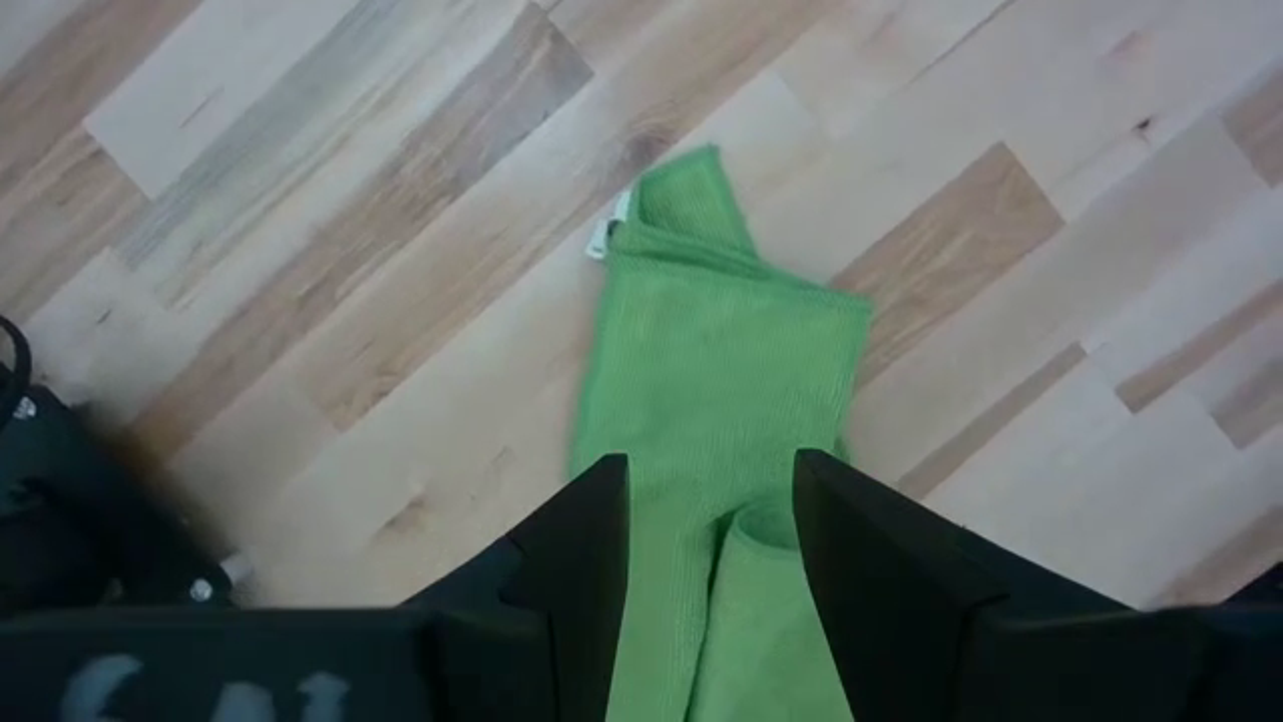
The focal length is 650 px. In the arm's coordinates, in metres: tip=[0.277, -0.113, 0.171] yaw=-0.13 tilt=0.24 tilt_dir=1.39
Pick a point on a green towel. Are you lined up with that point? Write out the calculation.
Green towel: pixel (728, 347)
Where the gripper would land: (668, 369)
Offset right in the picture ≈ 0.025 m
Offset up in the picture ≈ 0.009 m
Picture right, in the arm's axes = (cos(yaw), sin(yaw)) = (cos(-0.13), sin(-0.13)) = (0.992, -0.130)
Picture up, in the arm's axes = (-sin(yaw), cos(yaw)) = (0.130, 0.992)
Move = offset right × picture right + offset up × picture up = 0.025 × (0.992, -0.130) + 0.009 × (0.130, 0.992) = (0.026, 0.006) m
Target = tip + move = (0.277, -0.113) + (0.026, 0.006) = (0.303, -0.107) m
Length of the move = √(0.026² + 0.006²) = 0.027 m
Lined up (within 0.02 m)? 0.027 ≥ 0.02, so no
